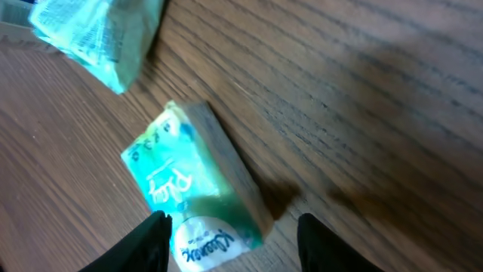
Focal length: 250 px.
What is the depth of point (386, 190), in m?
0.099
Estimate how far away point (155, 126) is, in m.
0.115
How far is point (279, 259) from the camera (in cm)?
12.5
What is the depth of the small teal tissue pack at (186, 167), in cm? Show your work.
Real size ≈ 7.1 cm
Opposite edges: (159, 115), (234, 257)
Size in pixels = √((234 − 159)² + (257 − 115)²) = 161 px
Distance from the camera = focal length × real size / size in pixels = 250 × 7.1 / 161 = 11.0 cm
